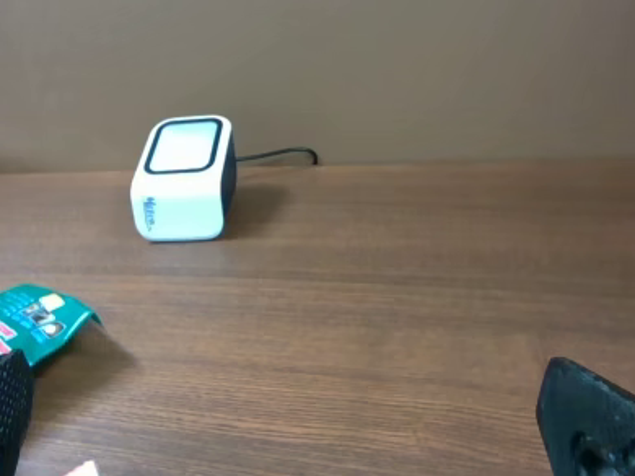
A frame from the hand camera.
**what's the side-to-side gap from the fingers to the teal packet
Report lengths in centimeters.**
left: 18.3 centimetres

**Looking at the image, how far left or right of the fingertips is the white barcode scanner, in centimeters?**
left: 9.8 centimetres

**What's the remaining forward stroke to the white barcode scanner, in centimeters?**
37.8 centimetres

